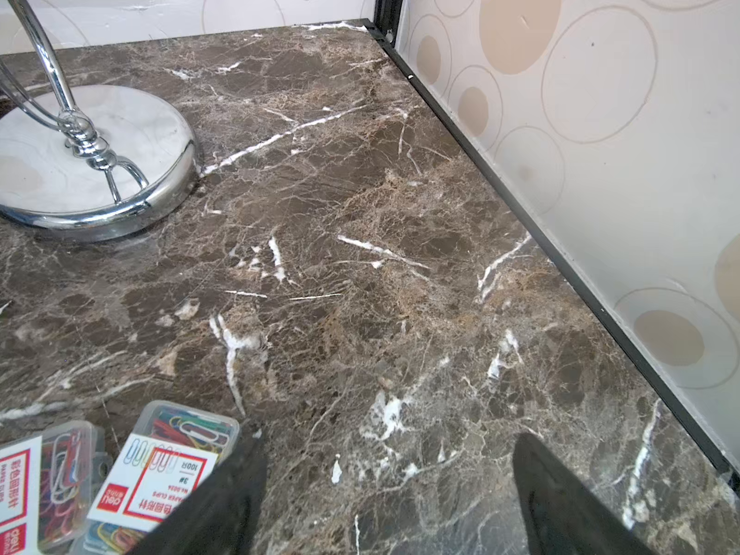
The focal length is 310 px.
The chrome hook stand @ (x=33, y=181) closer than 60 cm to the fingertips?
Yes

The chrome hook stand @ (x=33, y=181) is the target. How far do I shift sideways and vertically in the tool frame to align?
25.9 cm to the left, 4.5 cm up

